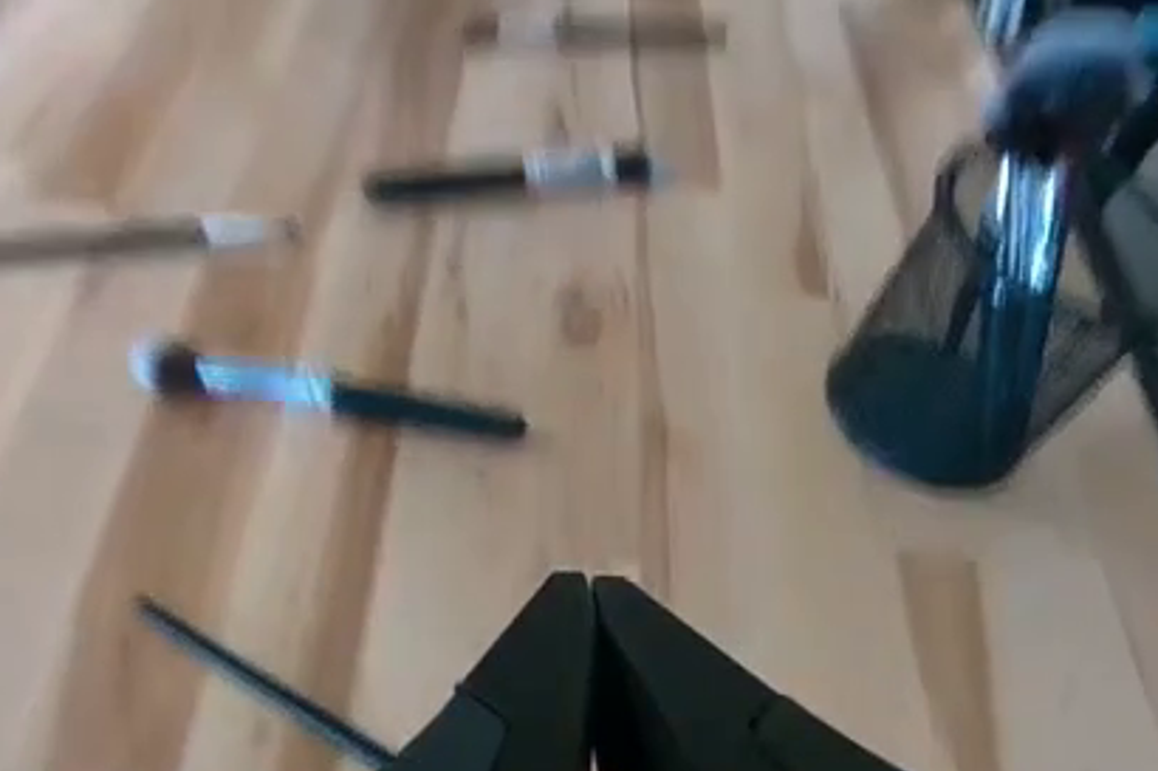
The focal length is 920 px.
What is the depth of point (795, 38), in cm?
53.2
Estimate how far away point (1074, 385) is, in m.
0.300
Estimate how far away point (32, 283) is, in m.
0.347
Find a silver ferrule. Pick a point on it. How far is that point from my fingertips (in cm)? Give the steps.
Where the fingertips would meet: at (602, 627), depth ~ 11.0 cm
Silver ferrule: at (249, 382), depth ~ 33.2 cm
Ahead = object depth - fingertip depth = 33.2 - 11.0 = 22.2 cm
Right of the fingertips ~ -10.7 cm
Down from the fingertips ~ -5.0 cm
Distance = sqrt(ahead**2 + right**2 + down**2) = sqrt(22.2**2 + (-10.7)**2 + (-5.0)**2) = 25.1 cm
